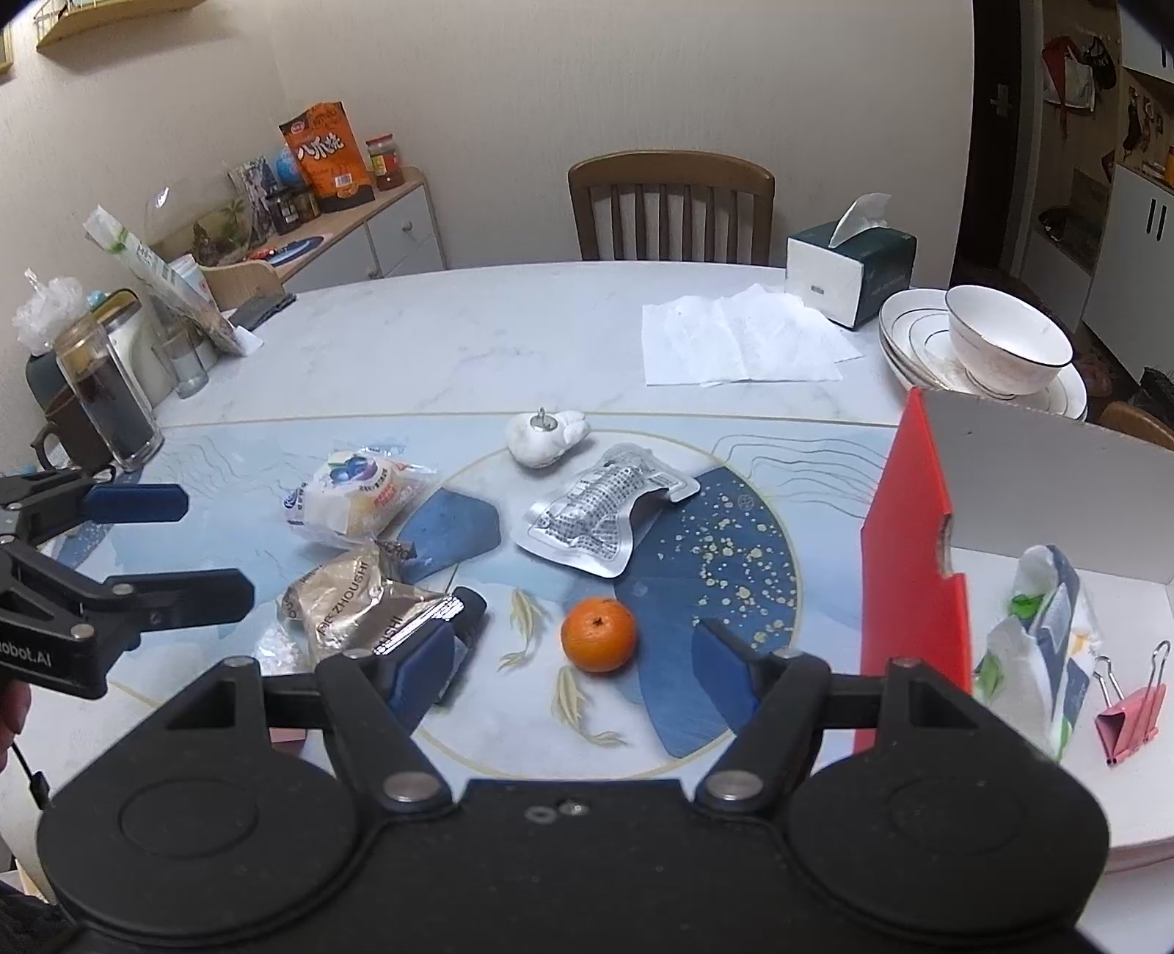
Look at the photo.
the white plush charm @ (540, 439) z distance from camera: 36.0 centimetres
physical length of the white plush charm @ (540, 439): 5.6 centimetres
